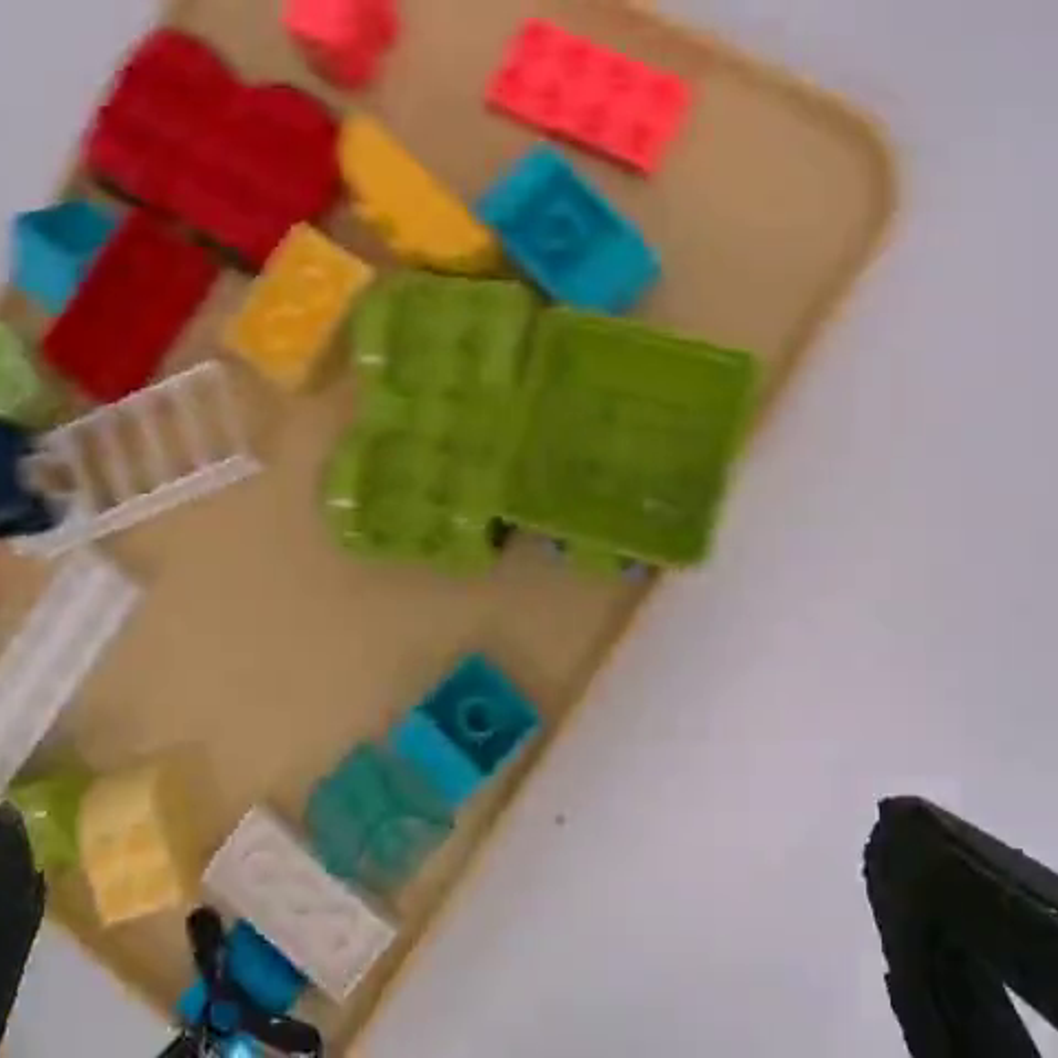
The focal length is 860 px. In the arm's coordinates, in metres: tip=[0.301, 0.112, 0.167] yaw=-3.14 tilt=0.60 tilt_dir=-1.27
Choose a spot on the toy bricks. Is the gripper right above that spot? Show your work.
Toy bricks: at (444, 419)
Where the gripper would land: (571, 707)
Error right in the image ≈ -0.036 m
Error up in the image ≈ 0.093 m
Image right, in the arm's axes = (cos(yaw), sin(yaw)) = (cos(-3.14), sin(-3.14)) = (-1.000, -0.002)
Image up, in the arm's axes = (-sin(yaw), cos(yaw)) = (0.002, -1.000)
Move = error right × image right + error up × image up = -0.036 × (-1.000, -0.002) + 0.093 × (0.002, -1.000) = (0.036, -0.093) m
Goal = tip + move = (0.301, 0.112) + (0.036, -0.093) = (0.337, 0.019) m
Length of the move = √(0.036² + (-0.093)²) = 0.100 m
Lined up (within 0.02 m)? 0.100 ≥ 0.02, so no
